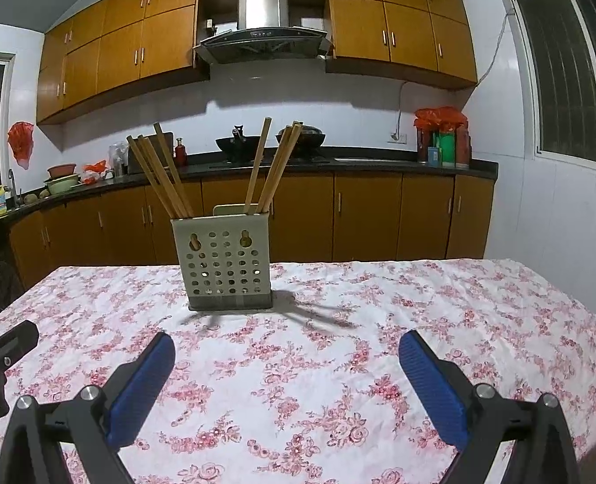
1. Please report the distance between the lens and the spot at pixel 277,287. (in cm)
46.2cm
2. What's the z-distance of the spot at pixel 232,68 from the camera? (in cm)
178.2cm
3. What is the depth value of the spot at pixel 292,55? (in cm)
172.2cm
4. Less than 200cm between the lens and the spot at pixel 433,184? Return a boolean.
true
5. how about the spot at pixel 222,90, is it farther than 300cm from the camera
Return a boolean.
false
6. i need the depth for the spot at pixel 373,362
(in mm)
283mm
